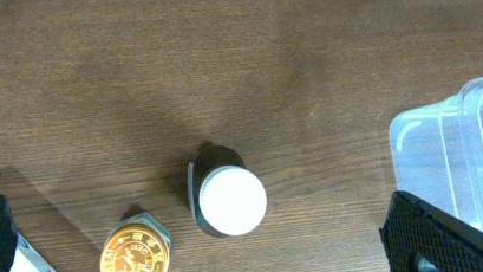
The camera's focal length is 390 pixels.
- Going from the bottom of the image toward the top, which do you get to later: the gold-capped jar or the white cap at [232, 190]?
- the white cap
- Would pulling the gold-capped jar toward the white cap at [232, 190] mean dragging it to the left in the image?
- no
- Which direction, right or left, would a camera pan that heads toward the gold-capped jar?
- left
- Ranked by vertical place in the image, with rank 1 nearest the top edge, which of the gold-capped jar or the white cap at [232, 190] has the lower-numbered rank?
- the white cap
